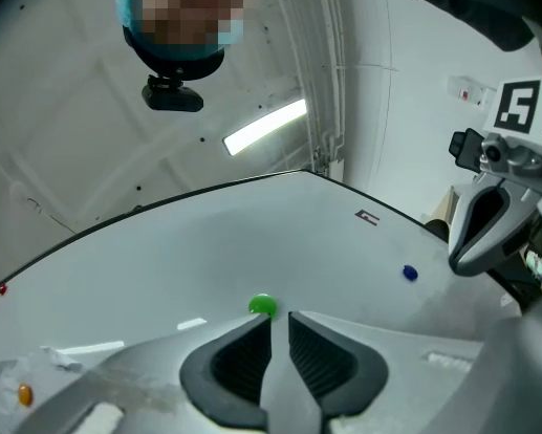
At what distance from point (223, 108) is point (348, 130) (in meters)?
2.50

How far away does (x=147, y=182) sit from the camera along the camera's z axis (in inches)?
72.10

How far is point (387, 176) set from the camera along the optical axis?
2.89 m

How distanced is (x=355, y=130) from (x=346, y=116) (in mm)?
340

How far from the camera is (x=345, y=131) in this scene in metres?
3.02

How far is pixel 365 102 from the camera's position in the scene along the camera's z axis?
2400 millimetres

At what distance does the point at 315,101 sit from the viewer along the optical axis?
2540mm

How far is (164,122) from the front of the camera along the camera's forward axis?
165.2 centimetres

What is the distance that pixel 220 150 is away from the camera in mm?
2319

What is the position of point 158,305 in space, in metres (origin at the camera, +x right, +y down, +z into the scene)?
(-0.132, 0.101, 0.146)

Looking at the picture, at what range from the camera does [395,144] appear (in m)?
2.44

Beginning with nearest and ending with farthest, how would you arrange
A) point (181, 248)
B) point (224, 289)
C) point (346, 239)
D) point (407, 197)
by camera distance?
point (224, 289) → point (181, 248) → point (346, 239) → point (407, 197)

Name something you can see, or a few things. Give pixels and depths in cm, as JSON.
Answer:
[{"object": "green magnet", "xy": [261, 305], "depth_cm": 16.0}]

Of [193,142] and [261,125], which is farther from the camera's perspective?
[193,142]

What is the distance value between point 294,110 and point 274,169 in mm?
1276

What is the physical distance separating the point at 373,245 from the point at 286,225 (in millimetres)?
171

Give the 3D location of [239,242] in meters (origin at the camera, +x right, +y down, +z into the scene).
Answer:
(-0.051, 0.041, 0.249)
